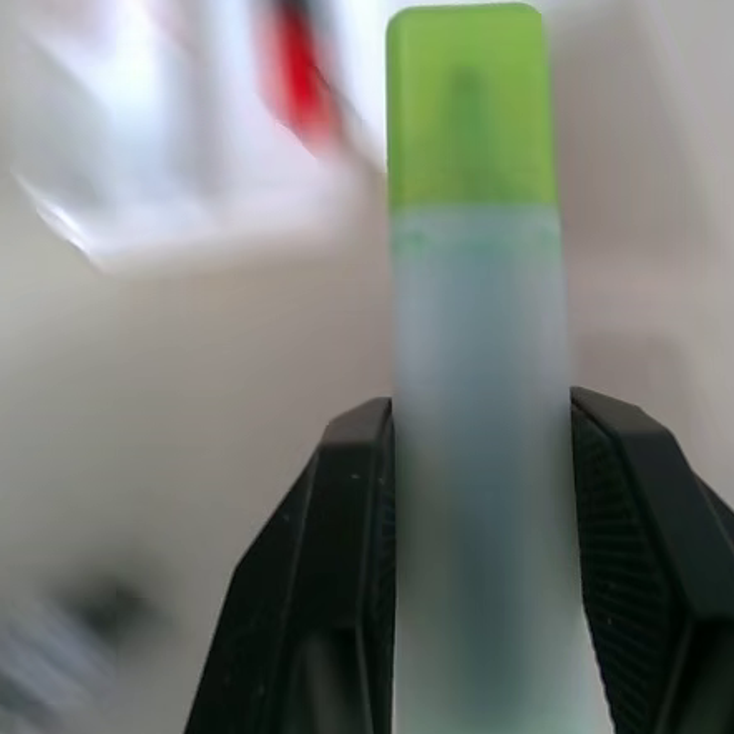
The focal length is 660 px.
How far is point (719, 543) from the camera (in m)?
0.061
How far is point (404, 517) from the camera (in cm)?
8.5
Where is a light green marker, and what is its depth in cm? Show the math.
Location: (492, 636)
Endpoints: (395, 382), (567, 380)
Size in pixels = √((567 − 395)² + (382 − 380)²) = 172 px
Real size ≈ 2.3 cm
Depth = focal length × real size / size in pixels = 660 × 2.3 / 172 = 8.8 cm
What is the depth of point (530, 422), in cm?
8.5
